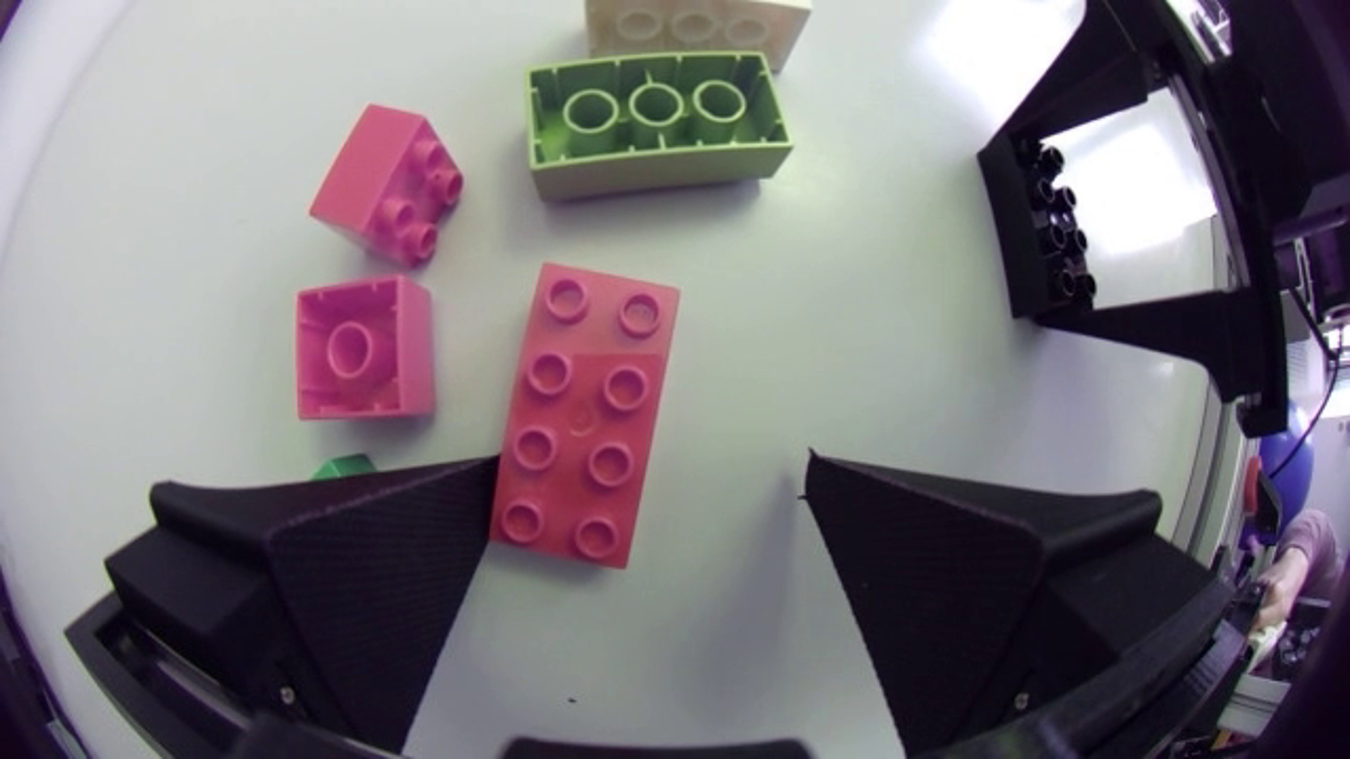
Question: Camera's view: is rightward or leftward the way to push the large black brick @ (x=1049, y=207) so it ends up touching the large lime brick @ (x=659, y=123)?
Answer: leftward

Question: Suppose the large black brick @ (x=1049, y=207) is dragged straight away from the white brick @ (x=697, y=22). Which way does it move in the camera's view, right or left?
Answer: right

